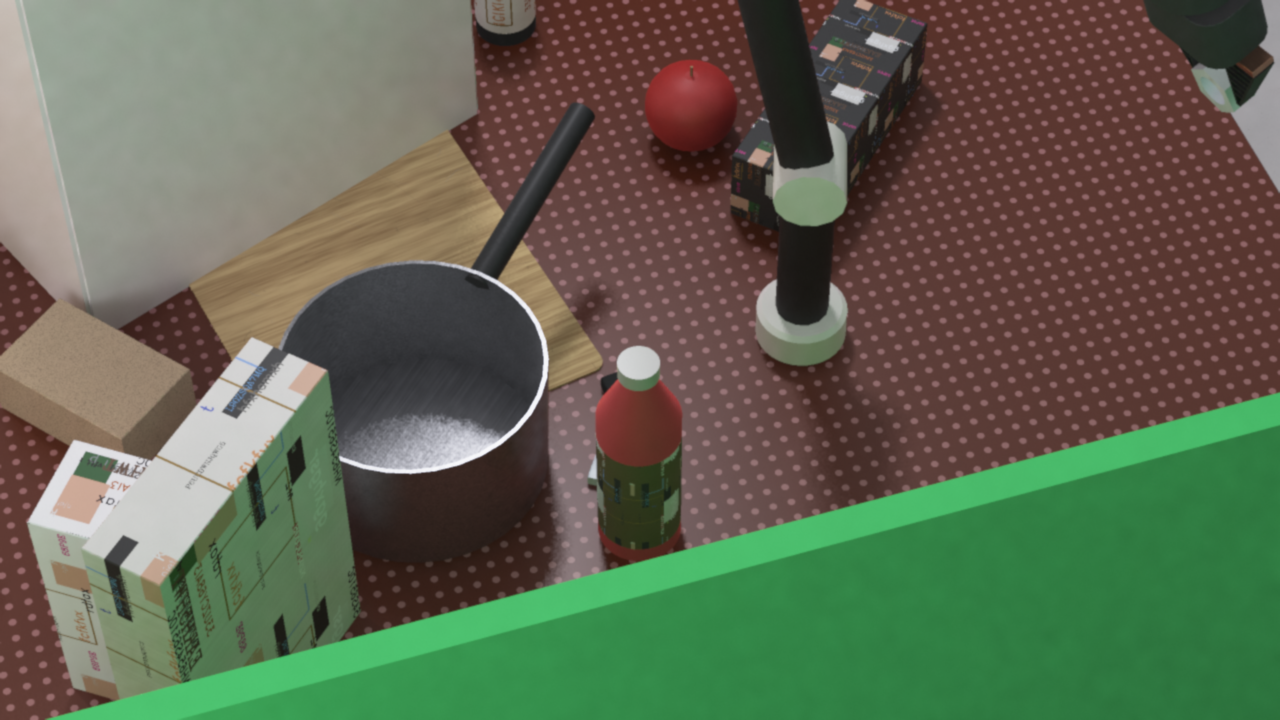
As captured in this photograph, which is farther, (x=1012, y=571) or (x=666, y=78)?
(x=666, y=78)

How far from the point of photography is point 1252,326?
2.351 meters

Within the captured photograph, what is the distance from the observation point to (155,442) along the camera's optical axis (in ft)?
7.432

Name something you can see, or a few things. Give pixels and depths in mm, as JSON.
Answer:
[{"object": "bottle", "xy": [639, 460], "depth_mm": 2114}]

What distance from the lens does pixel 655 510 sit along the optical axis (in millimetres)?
2165

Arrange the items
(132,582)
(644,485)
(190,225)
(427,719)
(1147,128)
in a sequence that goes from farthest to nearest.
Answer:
(1147,128)
(190,225)
(644,485)
(132,582)
(427,719)

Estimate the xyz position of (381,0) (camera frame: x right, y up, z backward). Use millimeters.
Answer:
(-202, 280, -2321)

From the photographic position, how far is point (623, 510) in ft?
7.103

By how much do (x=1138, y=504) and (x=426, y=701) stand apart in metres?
0.395

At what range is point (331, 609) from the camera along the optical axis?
6.987 ft

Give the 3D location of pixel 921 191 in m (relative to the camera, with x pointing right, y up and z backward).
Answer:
(0.231, 0.138, -2.442)

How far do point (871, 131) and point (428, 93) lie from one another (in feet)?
1.193

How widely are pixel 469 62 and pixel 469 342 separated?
275mm

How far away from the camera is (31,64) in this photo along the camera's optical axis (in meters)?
2.108

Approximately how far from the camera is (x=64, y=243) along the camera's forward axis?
7.448ft

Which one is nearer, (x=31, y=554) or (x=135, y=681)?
(x=135, y=681)

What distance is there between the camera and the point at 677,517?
2198 mm

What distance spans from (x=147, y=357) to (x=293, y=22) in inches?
10.95
